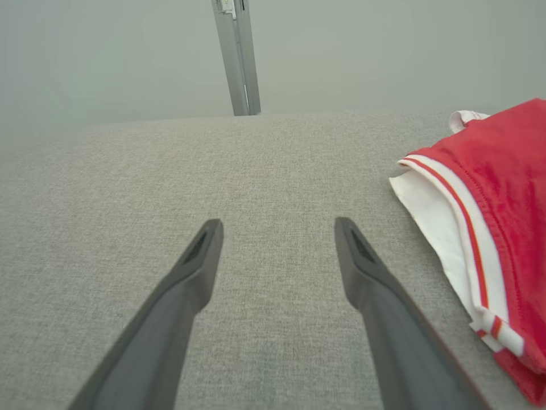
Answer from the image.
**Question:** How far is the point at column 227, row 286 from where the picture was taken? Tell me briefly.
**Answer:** Maybe 184 mm.

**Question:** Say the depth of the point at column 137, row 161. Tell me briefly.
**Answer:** 317 mm, roughly.

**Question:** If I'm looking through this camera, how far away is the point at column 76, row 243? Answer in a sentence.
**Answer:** Its depth is about 223 mm.

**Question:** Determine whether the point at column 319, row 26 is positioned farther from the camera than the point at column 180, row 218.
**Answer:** yes

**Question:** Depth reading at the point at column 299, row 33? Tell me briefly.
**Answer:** 606 mm from the camera.

